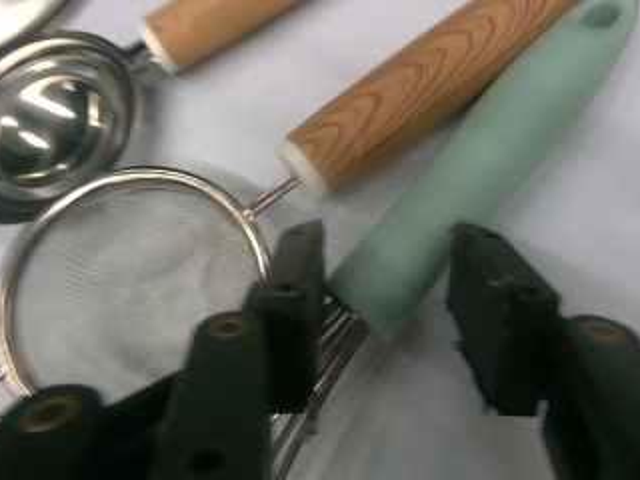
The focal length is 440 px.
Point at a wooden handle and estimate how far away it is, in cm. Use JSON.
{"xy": [425, 85], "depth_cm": 12.2}
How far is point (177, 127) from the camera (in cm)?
15.4
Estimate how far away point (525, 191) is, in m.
0.132
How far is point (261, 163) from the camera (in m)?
0.146
